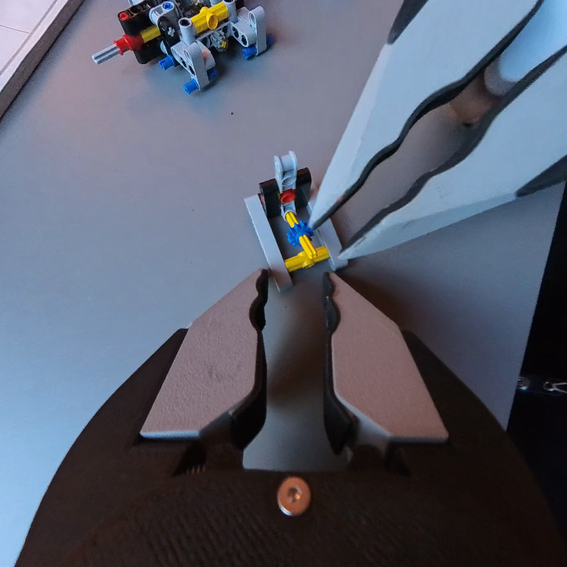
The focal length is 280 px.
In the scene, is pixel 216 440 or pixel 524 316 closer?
pixel 216 440

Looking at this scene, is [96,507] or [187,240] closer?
[96,507]

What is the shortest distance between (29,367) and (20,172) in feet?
0.383

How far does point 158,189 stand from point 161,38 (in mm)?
104

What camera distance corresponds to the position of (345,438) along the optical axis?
6.9 cm

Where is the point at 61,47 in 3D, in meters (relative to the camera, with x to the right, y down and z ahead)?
(-0.149, -0.158, 0.208)

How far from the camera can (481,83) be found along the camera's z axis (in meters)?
0.132

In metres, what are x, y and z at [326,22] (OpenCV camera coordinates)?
(0.032, -0.184, 0.209)

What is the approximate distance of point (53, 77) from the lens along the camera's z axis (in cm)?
20.0

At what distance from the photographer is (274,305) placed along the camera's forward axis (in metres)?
0.152

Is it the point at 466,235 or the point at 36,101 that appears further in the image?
the point at 36,101

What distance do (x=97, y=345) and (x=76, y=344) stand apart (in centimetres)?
1.1

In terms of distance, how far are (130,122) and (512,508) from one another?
24.3cm

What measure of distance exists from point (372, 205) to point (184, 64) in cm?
14.4

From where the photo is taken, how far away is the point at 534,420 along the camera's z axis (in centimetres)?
18.3

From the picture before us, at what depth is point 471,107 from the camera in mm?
142

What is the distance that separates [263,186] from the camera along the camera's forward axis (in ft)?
0.456

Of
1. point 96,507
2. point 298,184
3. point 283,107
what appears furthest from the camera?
point 283,107

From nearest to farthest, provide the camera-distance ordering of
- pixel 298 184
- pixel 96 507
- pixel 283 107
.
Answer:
pixel 96 507 → pixel 298 184 → pixel 283 107

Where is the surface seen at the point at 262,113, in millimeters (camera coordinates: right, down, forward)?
(-13, -108, 188)

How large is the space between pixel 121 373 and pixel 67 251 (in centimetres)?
7.7

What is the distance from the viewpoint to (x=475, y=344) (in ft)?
0.465

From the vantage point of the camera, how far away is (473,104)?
140mm
